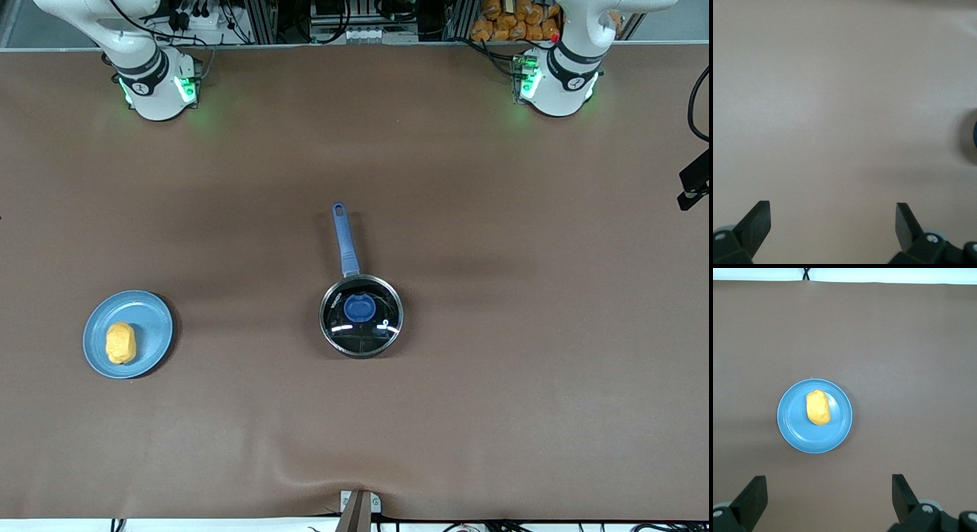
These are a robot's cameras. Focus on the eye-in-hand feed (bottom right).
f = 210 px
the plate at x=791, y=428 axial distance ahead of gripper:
40.3 cm.
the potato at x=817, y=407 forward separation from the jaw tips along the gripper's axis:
37.5 cm.
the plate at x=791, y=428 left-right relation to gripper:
Left.
